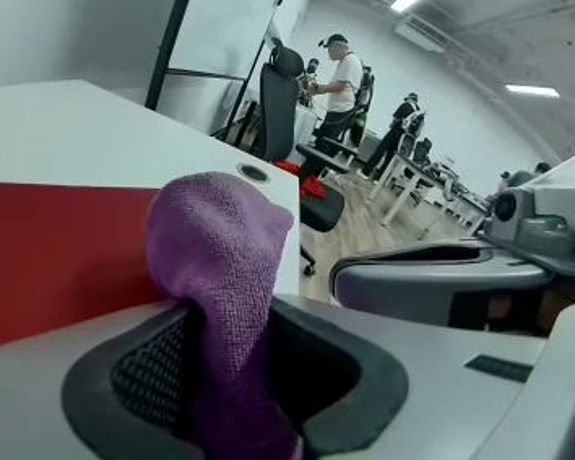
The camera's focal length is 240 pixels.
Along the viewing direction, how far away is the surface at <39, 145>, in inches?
7.5 in
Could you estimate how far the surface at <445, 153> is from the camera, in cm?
466.9 cm
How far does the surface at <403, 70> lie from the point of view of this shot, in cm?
398.3 cm
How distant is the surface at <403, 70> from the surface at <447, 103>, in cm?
110.5 cm
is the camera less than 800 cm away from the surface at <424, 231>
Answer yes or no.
Yes
